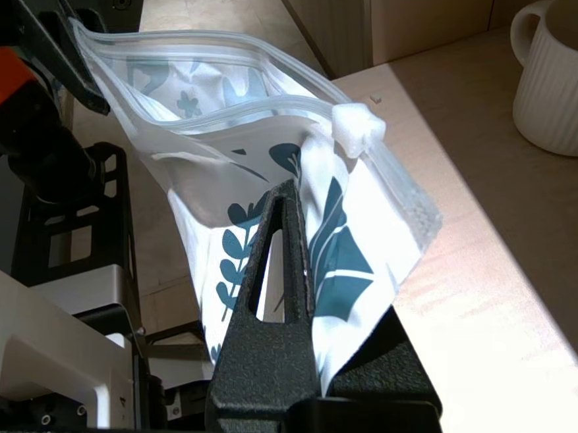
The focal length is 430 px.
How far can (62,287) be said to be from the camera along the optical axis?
18.87 inches

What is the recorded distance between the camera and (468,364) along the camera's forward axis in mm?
279

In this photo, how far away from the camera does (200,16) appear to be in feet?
6.628

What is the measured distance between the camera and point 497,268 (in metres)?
0.311

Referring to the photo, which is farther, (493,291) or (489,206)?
(489,206)

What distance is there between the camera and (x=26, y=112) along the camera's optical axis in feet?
1.454

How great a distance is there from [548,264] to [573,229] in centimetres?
3.6

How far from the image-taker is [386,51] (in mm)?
443

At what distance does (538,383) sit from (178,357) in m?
0.704

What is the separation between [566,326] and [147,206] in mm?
1311

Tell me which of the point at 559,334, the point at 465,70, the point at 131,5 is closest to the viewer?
the point at 131,5

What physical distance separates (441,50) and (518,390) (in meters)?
0.333

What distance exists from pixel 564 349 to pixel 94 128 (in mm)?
1802

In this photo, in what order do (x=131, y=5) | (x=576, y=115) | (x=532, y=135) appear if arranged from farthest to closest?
(x=532, y=135), (x=576, y=115), (x=131, y=5)

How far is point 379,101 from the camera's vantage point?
1.387 feet

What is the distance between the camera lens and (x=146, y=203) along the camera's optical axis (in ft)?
4.670

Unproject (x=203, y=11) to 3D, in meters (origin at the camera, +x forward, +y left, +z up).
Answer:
(2.038, 0.420, 1.002)

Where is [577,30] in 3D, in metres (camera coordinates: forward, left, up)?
(0.328, -0.216, 0.140)

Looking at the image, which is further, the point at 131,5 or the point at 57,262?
the point at 57,262

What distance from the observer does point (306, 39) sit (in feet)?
5.625

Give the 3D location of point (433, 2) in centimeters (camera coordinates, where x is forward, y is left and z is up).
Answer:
(41.2, -13.8, 20.6)

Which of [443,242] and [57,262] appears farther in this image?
[57,262]

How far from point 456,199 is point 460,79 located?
0.467 ft
